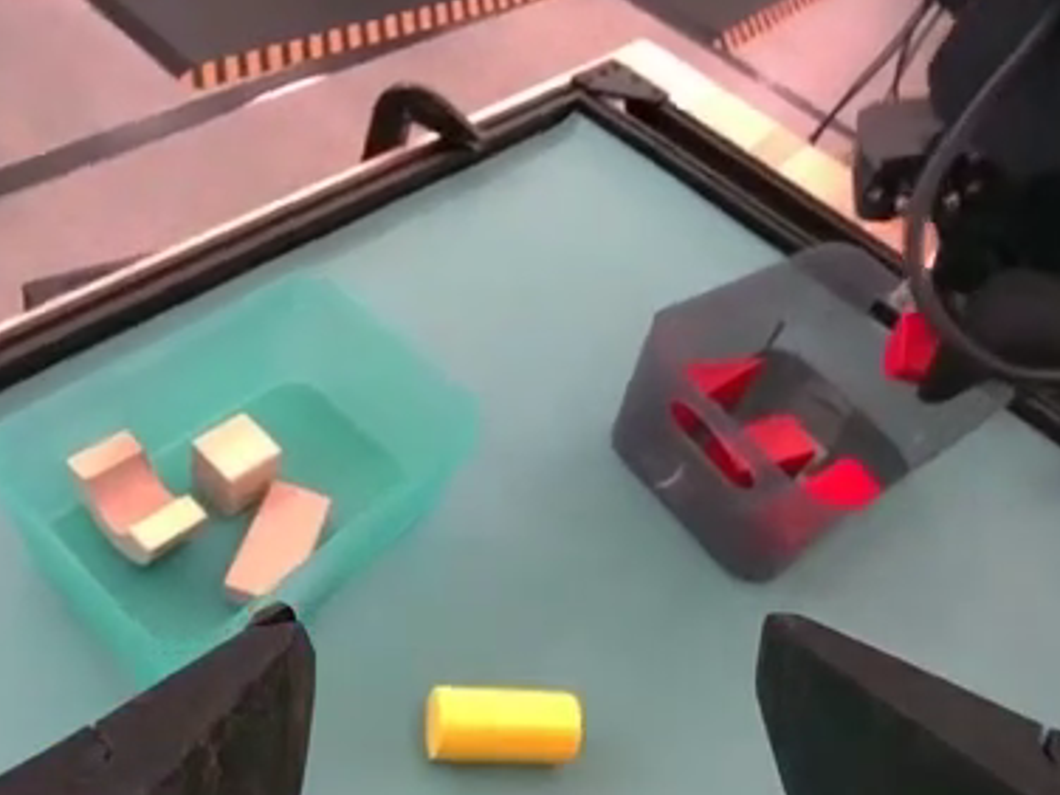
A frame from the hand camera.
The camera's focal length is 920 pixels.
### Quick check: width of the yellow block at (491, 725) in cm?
2.9 centimetres.

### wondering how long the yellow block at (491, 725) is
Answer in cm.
6.5 centimetres.

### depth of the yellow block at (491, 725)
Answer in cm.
37.1 centimetres.

